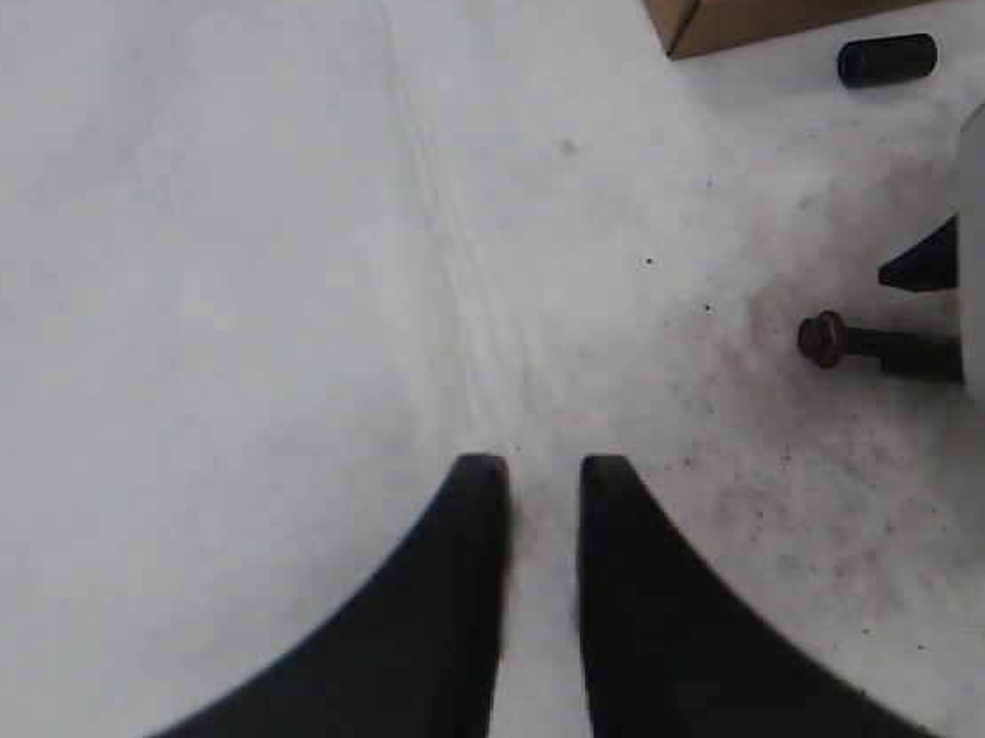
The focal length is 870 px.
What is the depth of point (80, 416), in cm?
28.0
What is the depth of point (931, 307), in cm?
32.5
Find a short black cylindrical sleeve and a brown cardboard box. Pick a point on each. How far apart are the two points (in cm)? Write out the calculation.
Short black cylindrical sleeve: pixel (888, 60), depth ≈ 34.7 cm
Brown cardboard box: pixel (806, 2), depth ≈ 34.5 cm
Gap across the image ≈ 4.0 cm
Depth gap = 34.7 - 34.5 = 0.2 cm
Distance = sqrt(gap across the image^2 + depth gap^2) = sqrt(4.0^2 + 0.2^2) = 4.0 cm
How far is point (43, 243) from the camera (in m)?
0.298
